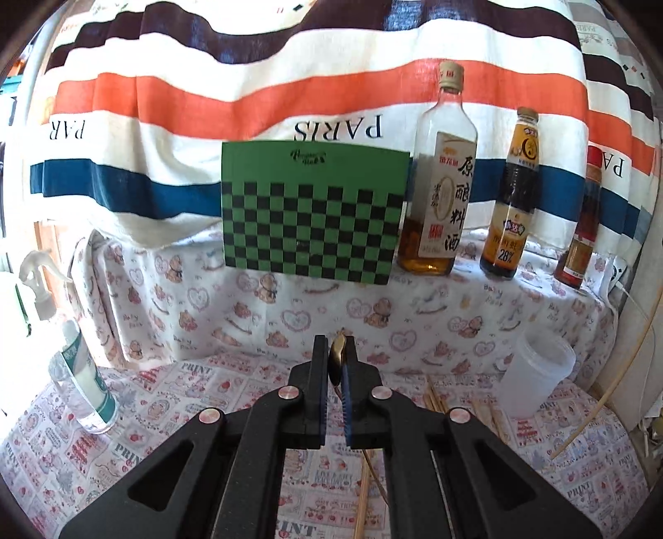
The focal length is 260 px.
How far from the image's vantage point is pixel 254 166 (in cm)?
21.0

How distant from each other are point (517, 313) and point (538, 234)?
0.114m

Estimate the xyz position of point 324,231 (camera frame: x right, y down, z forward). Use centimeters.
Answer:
(-0.5, -4.2, 23.3)

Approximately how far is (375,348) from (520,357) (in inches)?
7.63

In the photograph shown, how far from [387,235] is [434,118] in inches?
5.54

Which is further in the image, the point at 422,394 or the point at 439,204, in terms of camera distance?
the point at 422,394

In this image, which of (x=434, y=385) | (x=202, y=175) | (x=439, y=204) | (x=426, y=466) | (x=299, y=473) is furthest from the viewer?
(x=434, y=385)

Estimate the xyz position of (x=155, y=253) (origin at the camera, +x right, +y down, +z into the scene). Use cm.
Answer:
(-24.0, -3.3, 28.8)

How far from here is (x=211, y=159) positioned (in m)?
0.280

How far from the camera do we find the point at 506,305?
27.1 centimetres

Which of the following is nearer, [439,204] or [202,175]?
[439,204]

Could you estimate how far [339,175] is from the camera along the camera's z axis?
0.682ft

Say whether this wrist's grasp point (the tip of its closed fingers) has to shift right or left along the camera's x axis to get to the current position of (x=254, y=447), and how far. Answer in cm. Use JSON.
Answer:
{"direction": "left", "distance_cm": 1.9}

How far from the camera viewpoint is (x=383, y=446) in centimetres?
6.3

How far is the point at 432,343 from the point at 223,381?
0.273 meters

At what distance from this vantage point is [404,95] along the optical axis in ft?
0.817

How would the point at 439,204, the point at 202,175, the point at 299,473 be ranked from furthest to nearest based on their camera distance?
the point at 202,175 > the point at 439,204 > the point at 299,473

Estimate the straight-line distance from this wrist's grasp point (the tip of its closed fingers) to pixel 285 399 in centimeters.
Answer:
5.9

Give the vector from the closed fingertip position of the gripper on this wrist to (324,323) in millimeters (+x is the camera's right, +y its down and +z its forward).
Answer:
(-6, 20, 166)

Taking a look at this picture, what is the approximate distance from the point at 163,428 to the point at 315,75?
44.3cm

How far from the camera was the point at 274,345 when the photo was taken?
318mm

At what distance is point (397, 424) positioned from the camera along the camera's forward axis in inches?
2.37

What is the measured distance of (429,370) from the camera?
1.060 feet

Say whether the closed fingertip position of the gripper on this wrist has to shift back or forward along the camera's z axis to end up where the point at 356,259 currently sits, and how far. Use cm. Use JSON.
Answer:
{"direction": "forward", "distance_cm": 11.3}

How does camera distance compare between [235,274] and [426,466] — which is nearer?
[426,466]

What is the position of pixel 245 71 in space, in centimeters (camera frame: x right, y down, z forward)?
(-11.6, -28.0, 24.8)

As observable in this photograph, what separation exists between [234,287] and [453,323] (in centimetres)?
27.4
